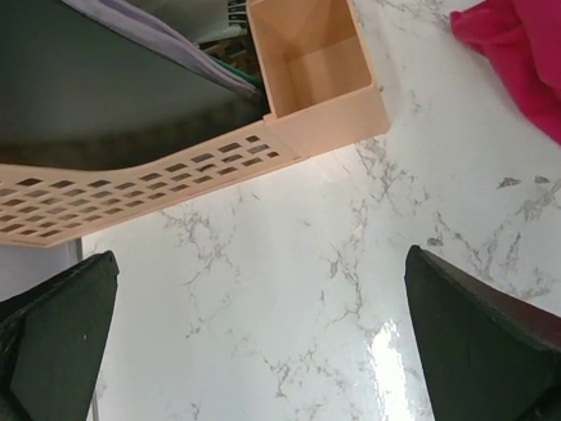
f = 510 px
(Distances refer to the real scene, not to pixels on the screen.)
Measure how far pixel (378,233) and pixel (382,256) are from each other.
1.7 centimeters
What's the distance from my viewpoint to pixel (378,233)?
36.3 centimeters
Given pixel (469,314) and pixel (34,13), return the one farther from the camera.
pixel (34,13)
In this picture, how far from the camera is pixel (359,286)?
36.2 centimeters
